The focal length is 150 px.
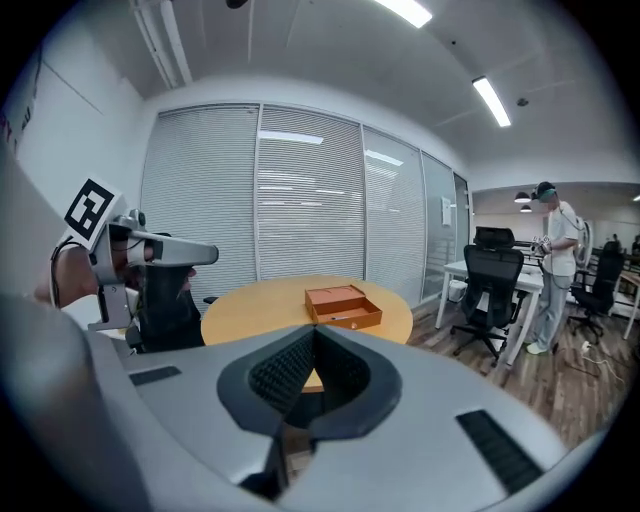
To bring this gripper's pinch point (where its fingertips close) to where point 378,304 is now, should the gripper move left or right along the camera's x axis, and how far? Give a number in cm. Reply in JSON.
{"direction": "right", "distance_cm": 29.8}

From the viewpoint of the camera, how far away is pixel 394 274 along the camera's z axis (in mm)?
1792

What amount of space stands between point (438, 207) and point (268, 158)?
252.1cm

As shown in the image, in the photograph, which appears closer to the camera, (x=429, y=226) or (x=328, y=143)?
(x=328, y=143)

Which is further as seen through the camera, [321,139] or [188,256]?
[321,139]

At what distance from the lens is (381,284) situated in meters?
1.733

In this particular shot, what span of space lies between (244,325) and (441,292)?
10.330ft

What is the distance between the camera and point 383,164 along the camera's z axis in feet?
5.193

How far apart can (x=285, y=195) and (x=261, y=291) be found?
837 millimetres

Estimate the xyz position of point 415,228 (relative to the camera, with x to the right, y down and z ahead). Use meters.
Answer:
(1.319, -0.320, 1.850)

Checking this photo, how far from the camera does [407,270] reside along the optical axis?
6.147 feet

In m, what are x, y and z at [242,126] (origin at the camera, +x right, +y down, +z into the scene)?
(-0.701, -1.153, 1.064)

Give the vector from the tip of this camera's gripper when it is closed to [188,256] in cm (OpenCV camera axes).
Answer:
(-13.5, -4.8, 2.9)

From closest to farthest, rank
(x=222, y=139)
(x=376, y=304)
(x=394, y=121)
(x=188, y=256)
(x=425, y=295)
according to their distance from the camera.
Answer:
(x=188, y=256) → (x=376, y=304) → (x=222, y=139) → (x=394, y=121) → (x=425, y=295)

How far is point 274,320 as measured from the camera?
0.566 m

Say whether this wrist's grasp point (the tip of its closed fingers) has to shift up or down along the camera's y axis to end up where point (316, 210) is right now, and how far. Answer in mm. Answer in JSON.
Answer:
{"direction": "up", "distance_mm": 439}

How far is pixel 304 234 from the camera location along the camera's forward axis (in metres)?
1.364

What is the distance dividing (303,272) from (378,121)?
2.095 meters

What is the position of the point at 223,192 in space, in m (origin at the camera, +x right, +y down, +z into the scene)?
(-0.803, -0.501, 1.104)

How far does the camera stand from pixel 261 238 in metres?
1.243

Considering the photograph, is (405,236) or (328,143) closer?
(328,143)

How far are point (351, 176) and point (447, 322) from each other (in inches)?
84.69

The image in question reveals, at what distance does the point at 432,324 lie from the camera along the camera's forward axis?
1.530m

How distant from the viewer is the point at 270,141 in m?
1.162

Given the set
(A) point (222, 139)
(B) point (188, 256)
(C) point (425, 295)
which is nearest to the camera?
(B) point (188, 256)

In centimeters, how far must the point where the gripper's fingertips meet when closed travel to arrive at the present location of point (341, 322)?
41.7

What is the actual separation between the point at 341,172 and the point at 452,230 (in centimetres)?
241.4
